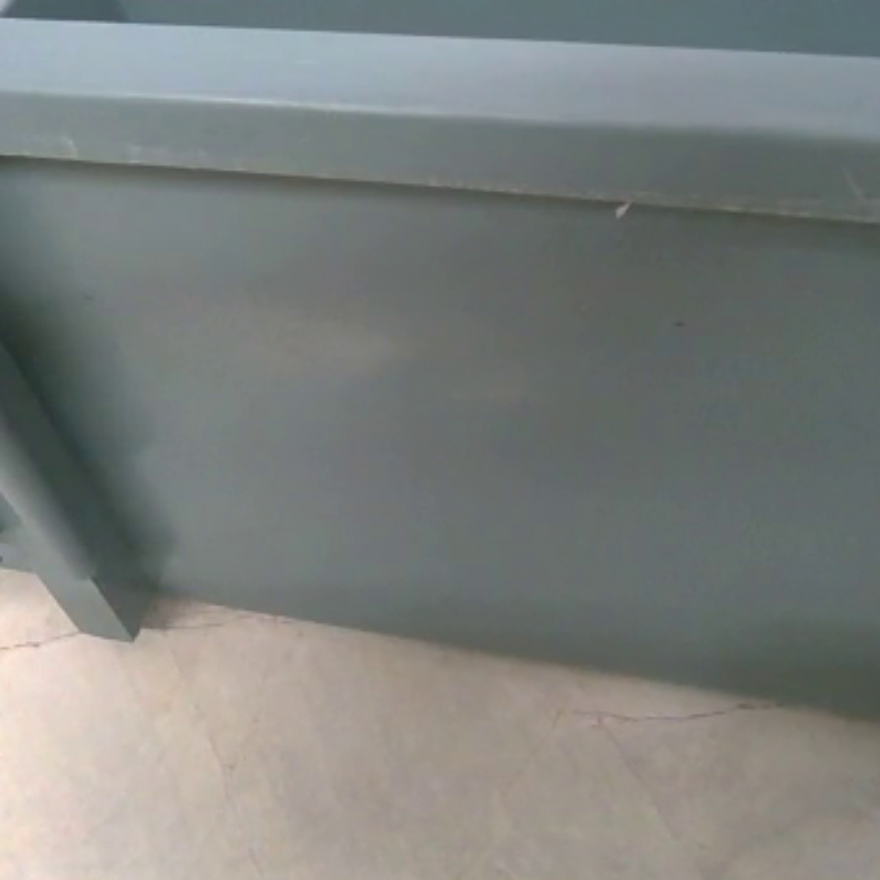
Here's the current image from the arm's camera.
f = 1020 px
lateral/vertical alignment correction for the grey bin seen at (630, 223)
Report lengths in cm. Use signs: + is right and down.
(+1.7, -4.9)
Need depth of the grey bin from the camera. Report lengths in cm.
8.1
